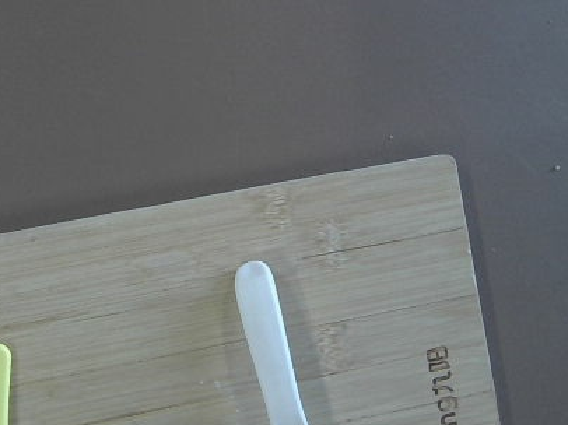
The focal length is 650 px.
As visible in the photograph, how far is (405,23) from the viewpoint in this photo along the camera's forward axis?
308 millimetres

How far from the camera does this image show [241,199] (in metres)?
0.286

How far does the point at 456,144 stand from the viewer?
1.032 ft

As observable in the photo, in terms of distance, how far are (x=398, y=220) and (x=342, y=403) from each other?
8.5 centimetres

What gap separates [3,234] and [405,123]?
191 mm

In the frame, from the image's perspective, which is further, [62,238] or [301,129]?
[301,129]

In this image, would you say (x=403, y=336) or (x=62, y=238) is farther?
(x=403, y=336)

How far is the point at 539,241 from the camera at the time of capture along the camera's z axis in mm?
324

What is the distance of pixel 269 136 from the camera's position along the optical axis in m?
0.300

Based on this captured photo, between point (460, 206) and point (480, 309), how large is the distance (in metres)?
0.048

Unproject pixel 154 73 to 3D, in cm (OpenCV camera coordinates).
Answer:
(-5.9, -6.3, 29.0)

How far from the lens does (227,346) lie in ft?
0.945

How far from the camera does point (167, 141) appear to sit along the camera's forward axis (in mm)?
293

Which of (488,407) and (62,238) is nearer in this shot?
(62,238)

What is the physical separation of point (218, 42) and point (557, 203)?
180mm

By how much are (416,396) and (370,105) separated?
134 mm

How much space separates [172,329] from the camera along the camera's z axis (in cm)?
28.4

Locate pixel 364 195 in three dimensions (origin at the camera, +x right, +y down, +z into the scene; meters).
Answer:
(0.036, -0.008, 0.295)

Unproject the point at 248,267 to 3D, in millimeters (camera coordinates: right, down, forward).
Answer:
(-15, 24, 282)

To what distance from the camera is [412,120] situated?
1.019 feet

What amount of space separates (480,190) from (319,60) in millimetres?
99
